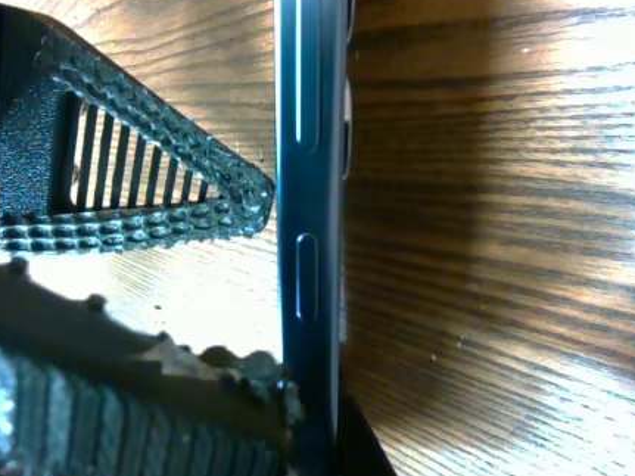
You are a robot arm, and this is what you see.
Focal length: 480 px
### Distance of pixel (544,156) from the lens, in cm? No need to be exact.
9 centimeters or so.

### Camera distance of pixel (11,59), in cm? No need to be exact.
Its depth is about 12 centimeters.

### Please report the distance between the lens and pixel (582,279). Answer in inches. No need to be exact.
The camera is 4 inches from pixel (582,279).

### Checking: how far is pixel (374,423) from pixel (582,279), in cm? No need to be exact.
Approximately 8 centimeters.

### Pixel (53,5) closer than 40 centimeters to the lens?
Yep.

